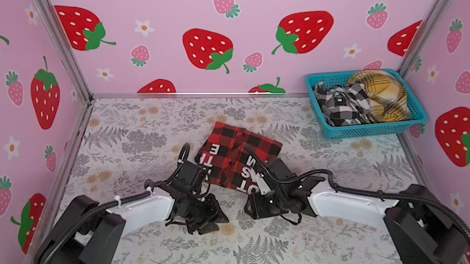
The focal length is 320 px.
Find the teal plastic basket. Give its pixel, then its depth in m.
(418, 116), 1.063 m
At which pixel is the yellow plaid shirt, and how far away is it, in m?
(386, 98), 1.084 m
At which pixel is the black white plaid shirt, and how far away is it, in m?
(348, 105), 1.072 m
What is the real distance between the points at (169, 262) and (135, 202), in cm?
35.8
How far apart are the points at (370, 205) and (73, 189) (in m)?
0.841
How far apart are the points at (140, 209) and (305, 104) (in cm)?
82.1
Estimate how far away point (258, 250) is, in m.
0.867
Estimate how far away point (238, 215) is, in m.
0.929
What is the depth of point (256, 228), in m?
0.910
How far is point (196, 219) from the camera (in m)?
0.782
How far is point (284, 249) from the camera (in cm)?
86.5
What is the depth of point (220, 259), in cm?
84.8
